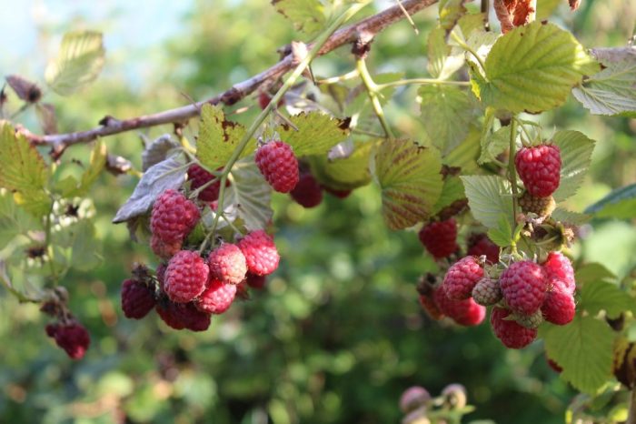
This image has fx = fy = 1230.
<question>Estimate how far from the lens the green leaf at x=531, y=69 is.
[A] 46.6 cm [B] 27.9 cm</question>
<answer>[A]</answer>
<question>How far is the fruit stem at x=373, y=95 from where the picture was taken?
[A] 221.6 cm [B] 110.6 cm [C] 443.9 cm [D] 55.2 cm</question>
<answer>[D]</answer>
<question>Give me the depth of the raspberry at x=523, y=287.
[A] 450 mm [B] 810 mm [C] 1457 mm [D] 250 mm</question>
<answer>[A]</answer>
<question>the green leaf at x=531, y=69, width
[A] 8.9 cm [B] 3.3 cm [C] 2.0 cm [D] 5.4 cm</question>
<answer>[B]</answer>
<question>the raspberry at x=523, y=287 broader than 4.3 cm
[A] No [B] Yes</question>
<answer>[A]</answer>
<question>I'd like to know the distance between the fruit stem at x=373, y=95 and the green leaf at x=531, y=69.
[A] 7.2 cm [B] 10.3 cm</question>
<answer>[B]</answer>
